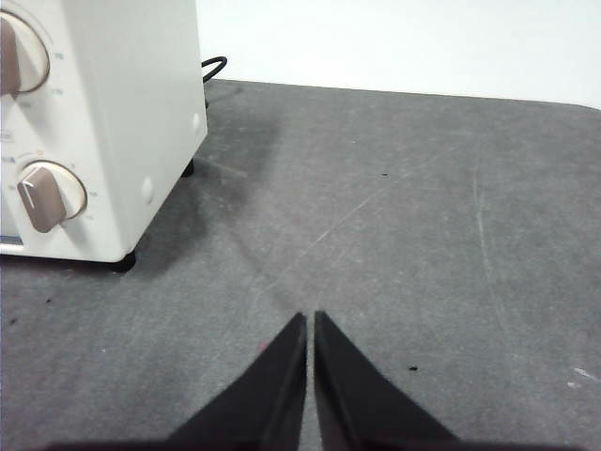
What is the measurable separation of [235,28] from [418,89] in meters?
0.298

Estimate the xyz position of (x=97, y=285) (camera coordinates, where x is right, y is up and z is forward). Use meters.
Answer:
(-0.143, -0.041, 0.288)

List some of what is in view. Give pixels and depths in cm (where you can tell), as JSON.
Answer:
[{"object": "oven", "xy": [123, 123], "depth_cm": 24.7}, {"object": "black cable", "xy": [222, 61]}]

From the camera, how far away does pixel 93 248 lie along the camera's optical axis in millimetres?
261

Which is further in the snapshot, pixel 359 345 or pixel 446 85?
pixel 446 85

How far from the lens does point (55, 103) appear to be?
210 mm

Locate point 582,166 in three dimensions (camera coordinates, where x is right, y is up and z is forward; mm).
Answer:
(317, 66, 492)

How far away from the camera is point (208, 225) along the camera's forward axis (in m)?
0.353

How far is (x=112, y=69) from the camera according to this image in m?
0.229

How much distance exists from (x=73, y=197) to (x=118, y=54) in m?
0.083

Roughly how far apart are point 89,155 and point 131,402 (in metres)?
0.131

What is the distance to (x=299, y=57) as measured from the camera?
0.660m

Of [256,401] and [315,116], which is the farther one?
[315,116]

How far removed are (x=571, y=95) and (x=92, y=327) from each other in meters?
0.715

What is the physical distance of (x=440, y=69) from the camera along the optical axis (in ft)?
2.131

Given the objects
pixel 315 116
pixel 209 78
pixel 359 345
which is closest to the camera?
pixel 359 345

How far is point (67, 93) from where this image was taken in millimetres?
207

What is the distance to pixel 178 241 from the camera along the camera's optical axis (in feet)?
1.087
